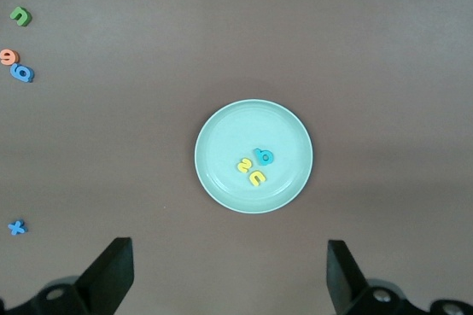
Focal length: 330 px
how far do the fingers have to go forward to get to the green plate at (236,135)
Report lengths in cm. 40.7
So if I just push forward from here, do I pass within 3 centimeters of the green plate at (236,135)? yes
